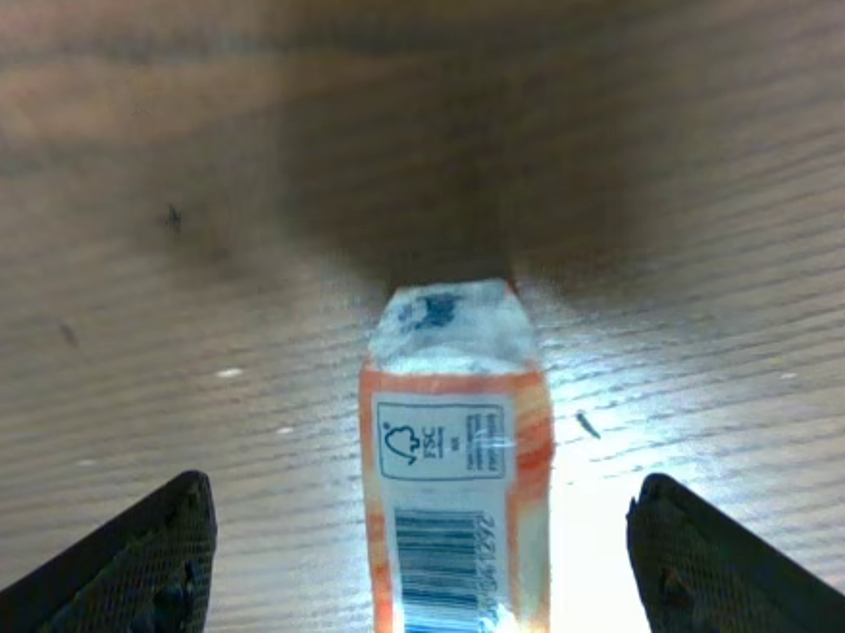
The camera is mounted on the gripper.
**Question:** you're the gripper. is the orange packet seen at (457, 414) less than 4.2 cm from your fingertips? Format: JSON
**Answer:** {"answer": true}

